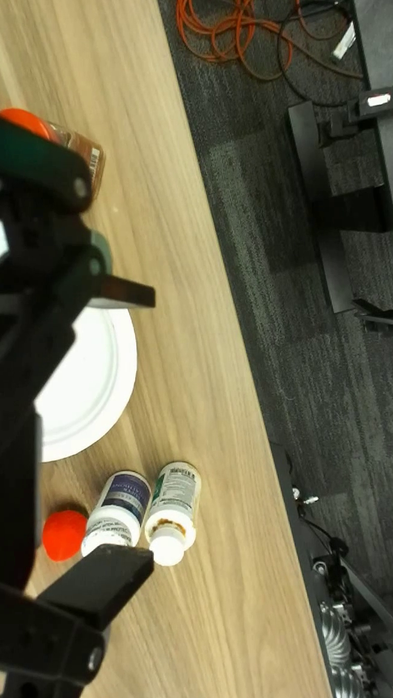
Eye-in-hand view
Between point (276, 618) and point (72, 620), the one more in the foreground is point (72, 620).
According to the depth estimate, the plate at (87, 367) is 40.3 cm from the camera.
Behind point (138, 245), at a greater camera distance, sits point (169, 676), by 12.5 cm.
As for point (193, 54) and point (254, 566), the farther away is point (193, 54).
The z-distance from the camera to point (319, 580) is 126.4 cm.
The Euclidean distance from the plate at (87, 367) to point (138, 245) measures 11.9 cm.
